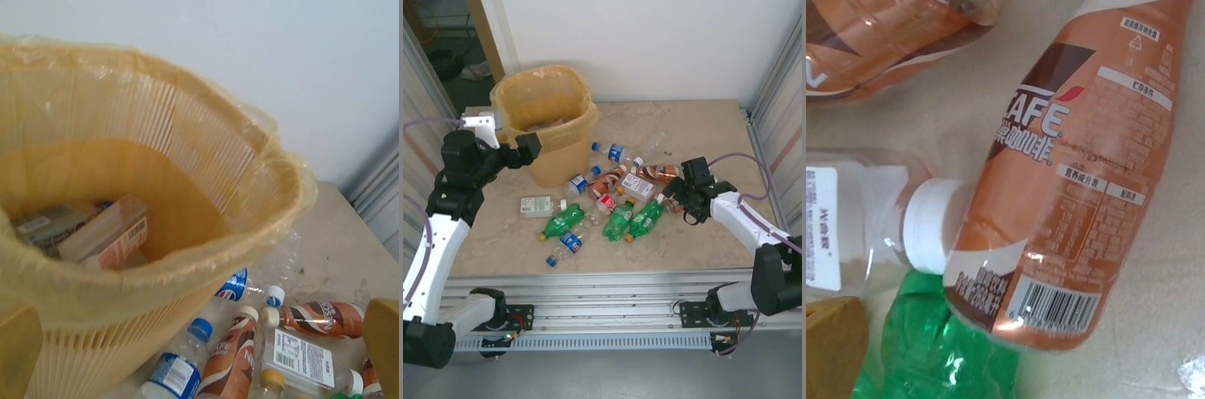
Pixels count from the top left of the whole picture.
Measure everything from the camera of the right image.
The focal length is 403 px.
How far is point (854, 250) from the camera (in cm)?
16.6
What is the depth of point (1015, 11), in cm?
18.0
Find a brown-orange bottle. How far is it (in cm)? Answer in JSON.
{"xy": [1075, 164], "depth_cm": 11.6}
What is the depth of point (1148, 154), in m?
0.124
